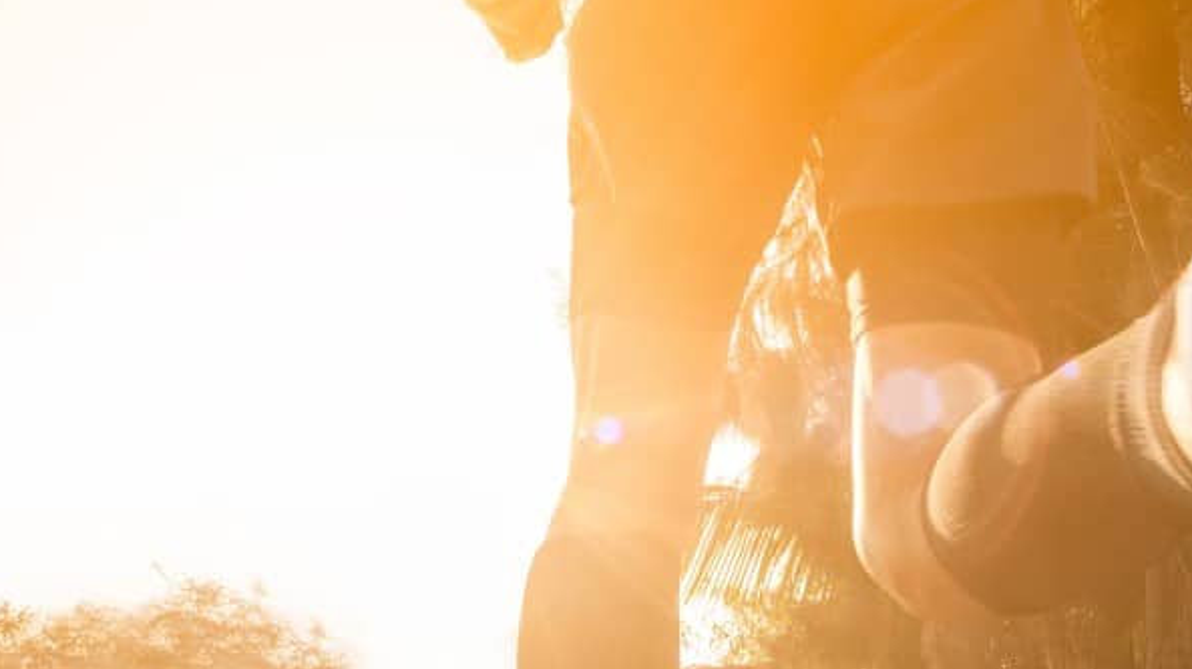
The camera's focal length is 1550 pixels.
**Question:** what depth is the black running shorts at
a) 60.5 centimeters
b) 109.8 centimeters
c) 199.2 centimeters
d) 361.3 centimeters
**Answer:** b

